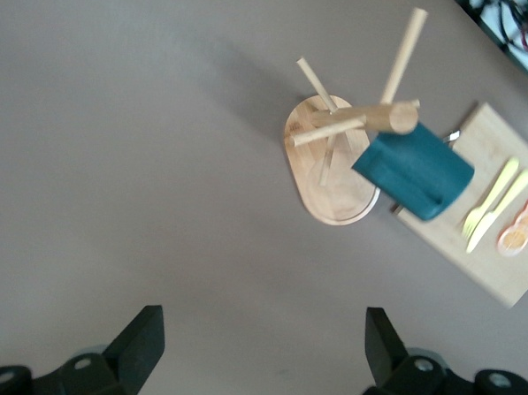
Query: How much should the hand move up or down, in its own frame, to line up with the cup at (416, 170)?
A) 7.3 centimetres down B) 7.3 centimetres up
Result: B) 7.3 centimetres up
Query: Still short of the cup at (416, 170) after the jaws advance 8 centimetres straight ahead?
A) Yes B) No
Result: A) Yes
